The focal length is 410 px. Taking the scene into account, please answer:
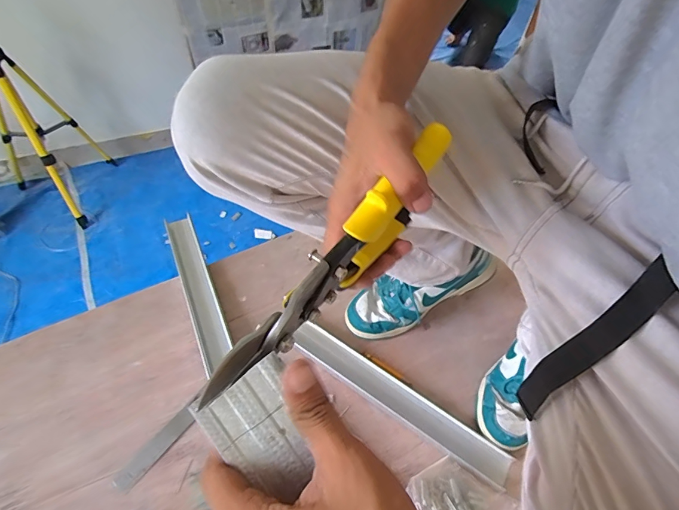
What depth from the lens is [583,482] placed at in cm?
26.6

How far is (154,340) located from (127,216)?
1.252m

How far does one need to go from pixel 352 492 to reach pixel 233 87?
301mm

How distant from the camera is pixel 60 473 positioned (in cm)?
54.5

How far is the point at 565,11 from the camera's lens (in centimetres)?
25.8

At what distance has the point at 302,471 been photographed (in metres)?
0.215

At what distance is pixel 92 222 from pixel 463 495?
170.9 centimetres

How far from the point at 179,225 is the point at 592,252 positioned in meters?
0.732

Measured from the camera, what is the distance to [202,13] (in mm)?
1440

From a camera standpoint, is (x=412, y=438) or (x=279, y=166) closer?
(x=279, y=166)

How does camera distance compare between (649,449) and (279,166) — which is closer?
(649,449)

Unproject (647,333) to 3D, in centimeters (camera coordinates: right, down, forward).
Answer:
(21.9, 5.6, 28.9)

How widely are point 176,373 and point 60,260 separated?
128.1 cm

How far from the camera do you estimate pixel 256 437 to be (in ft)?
0.699

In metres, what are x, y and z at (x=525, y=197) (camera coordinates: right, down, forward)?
(0.163, -0.050, 0.354)

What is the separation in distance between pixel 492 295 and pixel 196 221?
4.513 feet

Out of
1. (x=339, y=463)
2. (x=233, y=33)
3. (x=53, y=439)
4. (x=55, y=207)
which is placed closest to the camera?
(x=339, y=463)

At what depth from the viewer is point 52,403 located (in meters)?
0.597

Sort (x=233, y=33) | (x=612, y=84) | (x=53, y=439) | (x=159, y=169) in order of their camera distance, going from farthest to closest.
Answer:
(x=159, y=169), (x=233, y=33), (x=53, y=439), (x=612, y=84)

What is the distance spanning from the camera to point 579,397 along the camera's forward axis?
0.301m

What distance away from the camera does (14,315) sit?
141.4 cm

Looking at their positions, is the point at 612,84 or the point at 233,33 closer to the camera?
the point at 612,84

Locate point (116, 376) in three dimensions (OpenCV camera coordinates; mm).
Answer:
(-345, 187, 627)
